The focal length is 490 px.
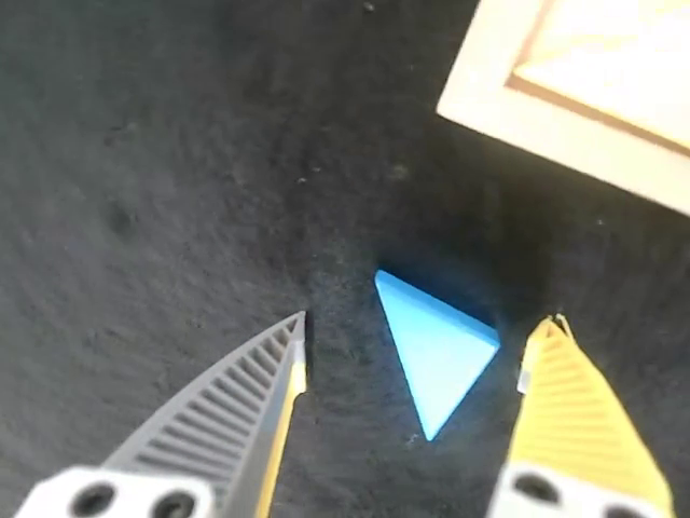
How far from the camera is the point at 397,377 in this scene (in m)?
0.130

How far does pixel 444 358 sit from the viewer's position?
0.396 ft

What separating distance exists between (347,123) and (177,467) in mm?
75

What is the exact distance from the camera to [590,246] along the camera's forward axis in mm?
108

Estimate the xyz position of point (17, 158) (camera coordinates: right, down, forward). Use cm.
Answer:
(-8.3, -2.5, 13.0)

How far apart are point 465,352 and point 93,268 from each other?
10.3 centimetres

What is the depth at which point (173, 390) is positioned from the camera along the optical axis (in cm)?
14.8

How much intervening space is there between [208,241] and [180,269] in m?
0.013

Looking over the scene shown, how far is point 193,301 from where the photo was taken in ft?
0.444

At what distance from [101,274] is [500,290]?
107 mm

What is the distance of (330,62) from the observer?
4.12 inches

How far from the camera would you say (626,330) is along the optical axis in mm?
113

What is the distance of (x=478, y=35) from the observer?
97 millimetres

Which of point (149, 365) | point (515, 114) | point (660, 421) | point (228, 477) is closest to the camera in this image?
point (228, 477)

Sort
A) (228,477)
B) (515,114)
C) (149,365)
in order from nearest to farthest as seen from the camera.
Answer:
(228,477) < (515,114) < (149,365)

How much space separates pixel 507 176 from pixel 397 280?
3.5cm

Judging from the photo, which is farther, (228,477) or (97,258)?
(97,258)

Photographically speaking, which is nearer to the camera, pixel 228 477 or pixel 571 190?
pixel 228 477

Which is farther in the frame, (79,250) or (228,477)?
(79,250)

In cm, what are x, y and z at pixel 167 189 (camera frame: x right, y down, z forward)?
(-4.2, -1.6, 12.5)

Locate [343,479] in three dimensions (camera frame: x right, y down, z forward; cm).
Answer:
(0.3, 6.7, 14.6)

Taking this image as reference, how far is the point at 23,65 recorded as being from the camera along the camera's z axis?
11.9 centimetres
